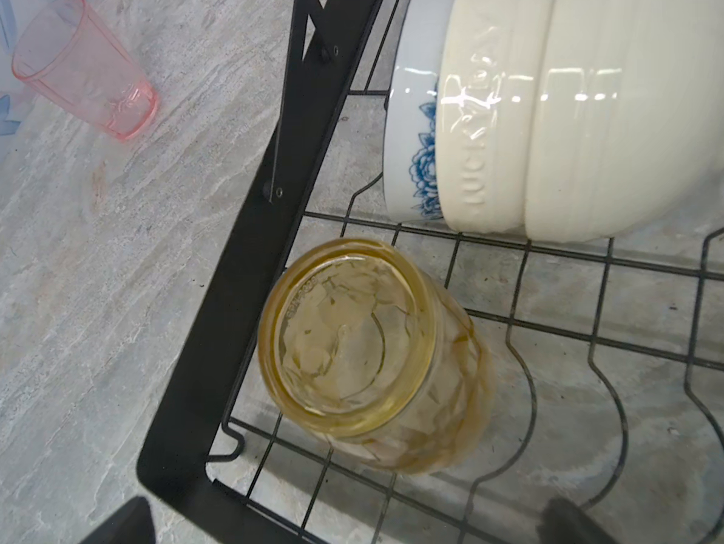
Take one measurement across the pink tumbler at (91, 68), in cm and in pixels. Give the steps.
Actual span: about 7.2 cm
Opposite edges: (53, 101), (120, 45)
Span in pixels = sqrt((120 - 53)^2 + (101 - 45)^2) = 87 px
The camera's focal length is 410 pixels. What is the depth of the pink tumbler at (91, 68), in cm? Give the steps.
Distance = focal length * actual span / span in pixels = 410 * 7.2 / 87 = 33.9 cm
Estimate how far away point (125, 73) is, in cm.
36.5
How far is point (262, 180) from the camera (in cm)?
23.0
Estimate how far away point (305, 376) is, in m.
0.135
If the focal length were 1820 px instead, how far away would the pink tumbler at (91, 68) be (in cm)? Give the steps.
Distance = focal length * actual span / span in pixels = 1820 * 7.2 / 87 = 150.6 cm
